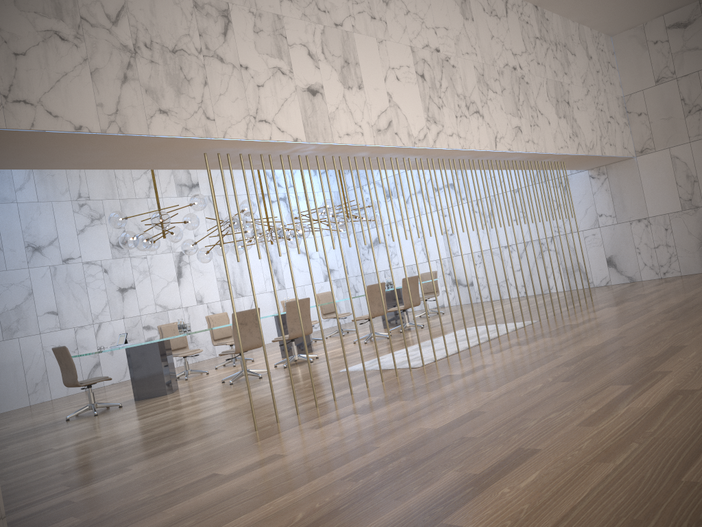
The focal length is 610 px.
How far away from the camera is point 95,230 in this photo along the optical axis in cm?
1239

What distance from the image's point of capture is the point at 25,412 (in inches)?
396

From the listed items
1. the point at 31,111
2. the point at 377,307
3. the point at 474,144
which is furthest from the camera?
the point at 377,307

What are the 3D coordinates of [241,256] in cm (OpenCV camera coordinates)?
(-267, -16, 1484)

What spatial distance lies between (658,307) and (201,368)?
808 cm

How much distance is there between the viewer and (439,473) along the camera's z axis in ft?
10.8

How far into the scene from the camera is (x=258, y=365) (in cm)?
1048

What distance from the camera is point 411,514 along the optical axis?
2.80 meters

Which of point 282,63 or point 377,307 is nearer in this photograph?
point 282,63

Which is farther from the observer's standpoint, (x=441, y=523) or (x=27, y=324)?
(x=27, y=324)

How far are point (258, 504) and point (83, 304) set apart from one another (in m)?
9.89

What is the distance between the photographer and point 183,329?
947cm

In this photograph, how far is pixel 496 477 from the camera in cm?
306

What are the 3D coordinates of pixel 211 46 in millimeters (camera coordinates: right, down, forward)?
(-1194, -1857, 5203)

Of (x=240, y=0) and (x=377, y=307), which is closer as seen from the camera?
(x=240, y=0)

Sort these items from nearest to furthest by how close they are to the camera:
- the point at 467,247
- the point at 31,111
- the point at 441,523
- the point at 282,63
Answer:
the point at 441,523 < the point at 31,111 < the point at 282,63 < the point at 467,247

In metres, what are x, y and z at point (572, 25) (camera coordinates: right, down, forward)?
(4.01, -4.31, 11.01)

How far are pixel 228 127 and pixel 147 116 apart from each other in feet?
2.44

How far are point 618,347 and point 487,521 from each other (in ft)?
12.7

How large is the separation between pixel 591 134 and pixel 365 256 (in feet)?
26.7

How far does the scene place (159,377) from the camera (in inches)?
348

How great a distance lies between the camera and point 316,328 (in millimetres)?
16179

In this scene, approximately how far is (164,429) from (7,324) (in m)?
6.50
